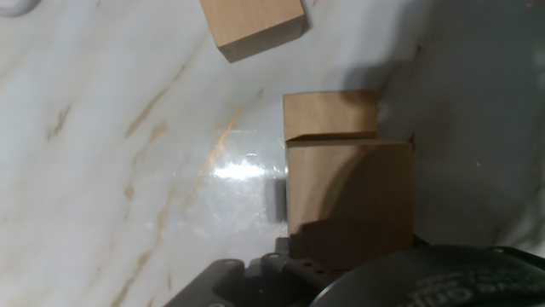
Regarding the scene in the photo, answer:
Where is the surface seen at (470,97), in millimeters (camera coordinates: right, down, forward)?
(146, -43, 293)

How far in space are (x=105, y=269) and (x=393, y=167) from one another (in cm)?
24.9

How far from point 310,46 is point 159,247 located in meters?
0.195

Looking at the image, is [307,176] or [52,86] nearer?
[307,176]

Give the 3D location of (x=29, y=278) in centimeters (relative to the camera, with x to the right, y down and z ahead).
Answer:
(-19.7, 9.8, 30.6)

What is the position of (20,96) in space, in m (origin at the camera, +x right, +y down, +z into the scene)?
(-0.201, -0.045, 0.301)

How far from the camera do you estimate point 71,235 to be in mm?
304

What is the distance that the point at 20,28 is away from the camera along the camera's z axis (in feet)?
0.980

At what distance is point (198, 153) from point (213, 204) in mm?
41

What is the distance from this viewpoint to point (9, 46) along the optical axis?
11.80 inches

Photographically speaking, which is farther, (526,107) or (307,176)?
(526,107)

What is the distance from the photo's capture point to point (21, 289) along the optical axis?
0.307 metres

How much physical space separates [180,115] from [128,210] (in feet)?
0.278

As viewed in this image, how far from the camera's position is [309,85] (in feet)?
0.971

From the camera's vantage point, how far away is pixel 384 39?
0.962 feet

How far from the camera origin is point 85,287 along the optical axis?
0.306 meters

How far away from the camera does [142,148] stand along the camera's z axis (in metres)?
0.300

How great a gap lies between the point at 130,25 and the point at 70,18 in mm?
47

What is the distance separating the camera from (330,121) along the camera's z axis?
0.236 metres

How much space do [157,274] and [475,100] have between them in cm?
27.9
